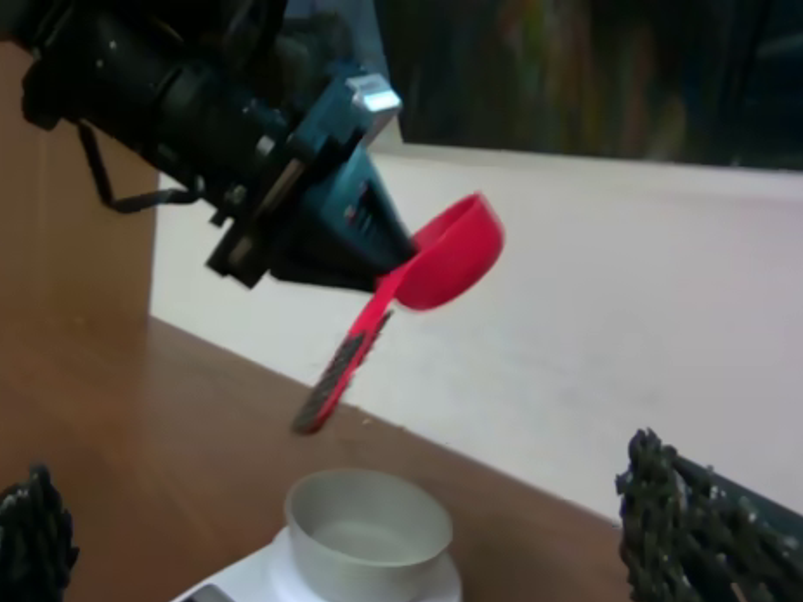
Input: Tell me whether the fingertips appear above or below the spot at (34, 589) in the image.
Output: Above
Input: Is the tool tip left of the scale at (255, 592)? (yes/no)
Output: No
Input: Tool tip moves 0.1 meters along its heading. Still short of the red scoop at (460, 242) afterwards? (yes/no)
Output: Yes
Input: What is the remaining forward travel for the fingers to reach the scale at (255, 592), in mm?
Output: 205 millimeters
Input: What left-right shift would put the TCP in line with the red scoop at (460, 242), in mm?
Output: 56 millimeters to the right
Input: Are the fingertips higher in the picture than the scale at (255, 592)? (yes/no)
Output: Yes
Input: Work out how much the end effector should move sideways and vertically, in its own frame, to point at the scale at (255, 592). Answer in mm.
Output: 53 millimeters to the left; 275 millimeters down
